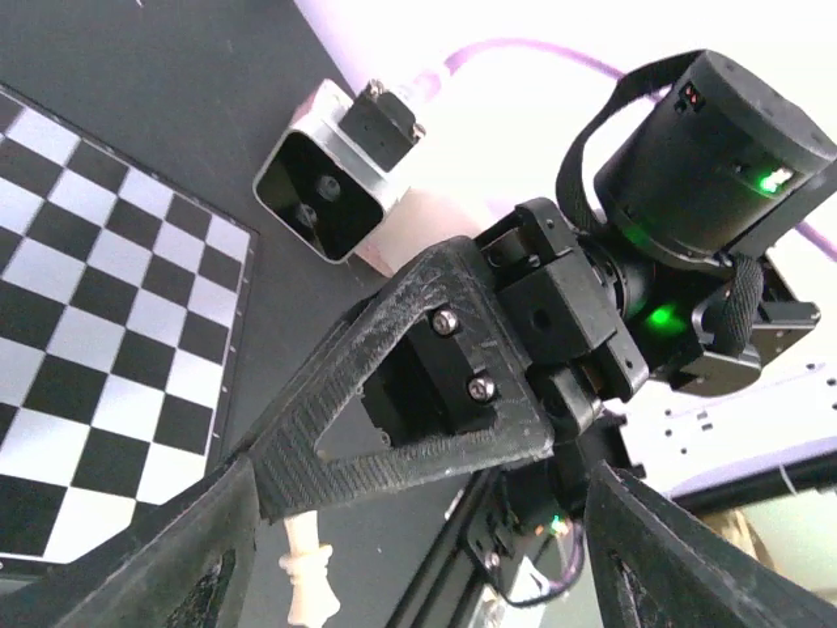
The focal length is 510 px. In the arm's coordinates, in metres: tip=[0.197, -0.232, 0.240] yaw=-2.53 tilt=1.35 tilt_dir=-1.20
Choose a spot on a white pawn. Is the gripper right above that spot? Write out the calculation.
White pawn: pixel (315, 602)
Spot straight below the gripper: (290, 553)
Error right in the picture ≈ 0.010 m
Error up in the picture ≈ -0.008 m
Picture right, in the arm's axes = (cos(yaw), sin(yaw)) = (cos(-2.53), sin(-2.53)) = (-0.819, -0.574)
Picture up, in the arm's axes = (-sin(yaw), cos(yaw)) = (0.574, -0.819)
Move = error right × picture right + error up × picture up = 0.010 × (-0.819, -0.574) + (-0.008) × (0.574, -0.819) = (-0.013, 0.001) m
Target = tip + move = (0.197, -0.232) + (-0.013, 0.001) = (0.184, -0.231) m
Distance to move = √((-0.013)² + 0.001²) = 0.013 m
Lined up (within 0.02 m)? 0.013 < 0.02, so yes
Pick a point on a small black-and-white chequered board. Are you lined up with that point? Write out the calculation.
Small black-and-white chequered board: pixel (123, 275)
Spot straight below the gripper: (290, 553)
Error right in the picture ≈ -0.049 m
Error up in the picture ≈ 0.196 m
Picture right, in the arm's axes = (cos(yaw), sin(yaw)) = (cos(-2.53), sin(-2.53)) = (-0.819, -0.574)
Picture up, in the arm's axes = (-sin(yaw), cos(yaw)) = (0.574, -0.819)
Move = error right × picture right + error up × picture up = -0.049 × (-0.819, -0.574) + 0.196 × (0.574, -0.819) = (0.153, -0.132) m
Target = tip + move = (0.197, -0.232) + (0.153, -0.132) = (0.350, -0.364) m
Distance to move = √(0.153² + (-0.132)²) = 0.202 m
Lined up (within 0.02 m)? 0.202 ≥ 0.02, so no
